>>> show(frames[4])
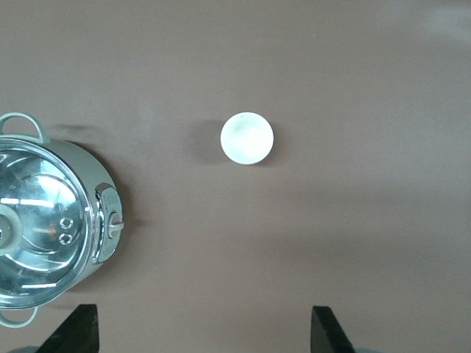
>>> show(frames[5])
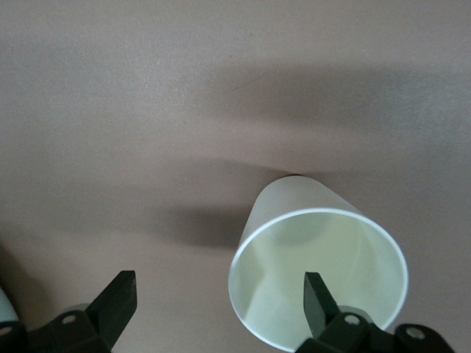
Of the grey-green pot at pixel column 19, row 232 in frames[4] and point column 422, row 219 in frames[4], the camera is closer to the grey-green pot at pixel column 19, row 232 in frames[4].
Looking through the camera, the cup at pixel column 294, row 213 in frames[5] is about 4.5 in away.
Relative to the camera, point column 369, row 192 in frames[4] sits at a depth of 24.7 in.
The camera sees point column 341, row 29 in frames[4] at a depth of 24.3 in.
